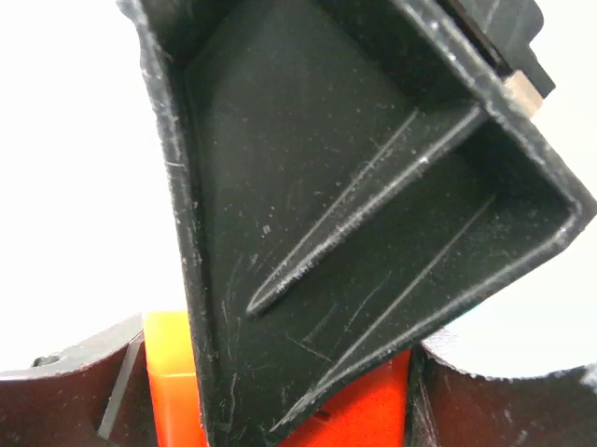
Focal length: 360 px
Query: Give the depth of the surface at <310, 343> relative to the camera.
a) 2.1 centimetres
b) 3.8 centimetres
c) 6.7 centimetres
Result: c) 6.7 centimetres
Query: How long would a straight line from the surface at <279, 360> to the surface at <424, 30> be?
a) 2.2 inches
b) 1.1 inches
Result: a) 2.2 inches
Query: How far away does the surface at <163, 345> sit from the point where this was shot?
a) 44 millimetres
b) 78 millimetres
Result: b) 78 millimetres
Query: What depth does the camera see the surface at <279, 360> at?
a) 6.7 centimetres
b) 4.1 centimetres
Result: a) 6.7 centimetres
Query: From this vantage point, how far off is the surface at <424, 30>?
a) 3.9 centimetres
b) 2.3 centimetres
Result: a) 3.9 centimetres
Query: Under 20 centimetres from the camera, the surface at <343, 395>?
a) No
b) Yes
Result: b) Yes
